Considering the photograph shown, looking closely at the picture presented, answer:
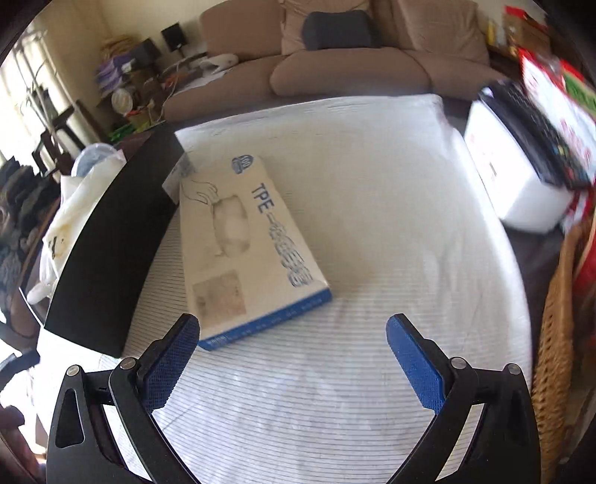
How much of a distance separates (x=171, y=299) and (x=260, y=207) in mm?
149

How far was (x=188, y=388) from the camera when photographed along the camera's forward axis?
0.176 m

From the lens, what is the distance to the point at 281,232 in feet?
0.740

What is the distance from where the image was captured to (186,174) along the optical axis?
1.126 feet

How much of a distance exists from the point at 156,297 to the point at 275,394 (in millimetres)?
183

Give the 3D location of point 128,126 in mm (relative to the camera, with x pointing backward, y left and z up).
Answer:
(-1155, 1179, 865)

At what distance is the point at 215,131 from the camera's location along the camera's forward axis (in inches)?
16.99

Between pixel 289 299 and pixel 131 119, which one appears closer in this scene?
pixel 289 299

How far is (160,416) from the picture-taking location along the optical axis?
6.26 inches

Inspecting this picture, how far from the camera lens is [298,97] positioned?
77.4 cm

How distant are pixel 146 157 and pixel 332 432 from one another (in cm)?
37.5

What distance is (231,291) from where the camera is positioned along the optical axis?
0.200 m

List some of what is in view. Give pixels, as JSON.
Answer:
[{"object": "wicker basket", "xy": [555, 335]}]

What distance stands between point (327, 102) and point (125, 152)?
0.373m

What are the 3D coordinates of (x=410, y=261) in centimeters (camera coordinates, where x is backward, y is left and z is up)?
(-20.0, -11.3, -1.4)

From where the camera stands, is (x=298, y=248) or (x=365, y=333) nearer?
(x=365, y=333)

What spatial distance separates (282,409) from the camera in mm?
154

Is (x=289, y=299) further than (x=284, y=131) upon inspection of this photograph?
No
